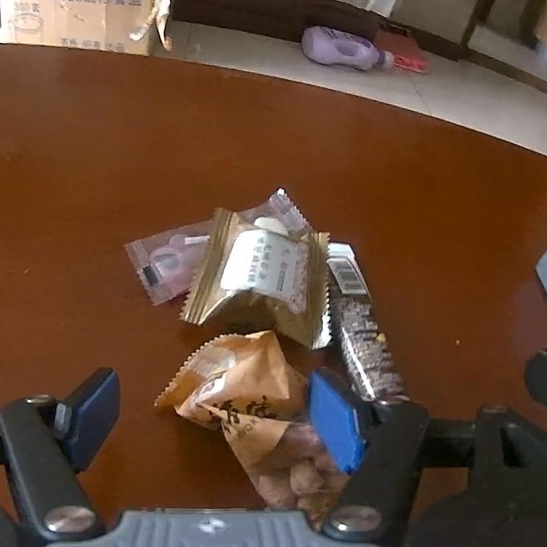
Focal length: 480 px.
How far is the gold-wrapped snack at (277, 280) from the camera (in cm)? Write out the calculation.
Real size ≈ 6.2 cm
Opposite edges: (201, 264), (327, 291)
Size in pixels = √((327 - 201)² + (291 - 264)²) = 129 px
Depth = focal length · real size / size in pixels = 480 · 6.2 / 129 = 23.1 cm
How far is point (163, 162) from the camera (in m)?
0.31
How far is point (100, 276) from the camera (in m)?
0.24
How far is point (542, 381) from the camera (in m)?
0.14
